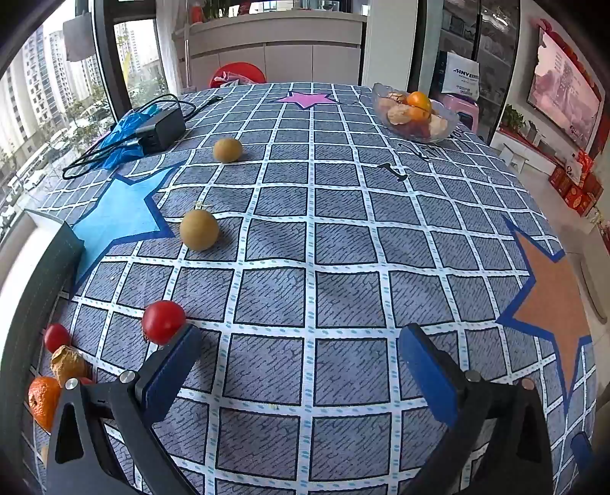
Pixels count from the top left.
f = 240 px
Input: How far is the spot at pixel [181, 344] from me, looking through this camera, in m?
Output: I'd estimate 0.087 m.
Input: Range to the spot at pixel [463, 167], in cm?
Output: 21.1 cm or so.
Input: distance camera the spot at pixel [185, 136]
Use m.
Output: Roughly 0.254 m from the viewpoint.
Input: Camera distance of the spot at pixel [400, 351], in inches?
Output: Close to 4.0 in.
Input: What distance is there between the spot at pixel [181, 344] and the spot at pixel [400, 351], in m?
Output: roughly 0.102 m
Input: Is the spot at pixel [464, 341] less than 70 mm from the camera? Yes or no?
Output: No.
